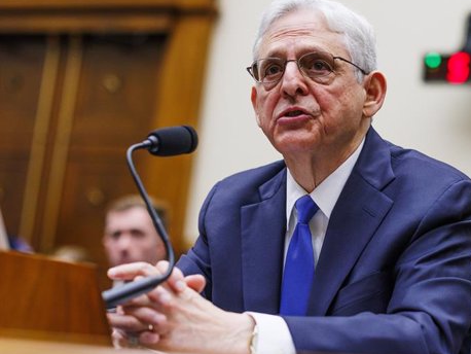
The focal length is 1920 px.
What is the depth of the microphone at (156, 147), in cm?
246.7
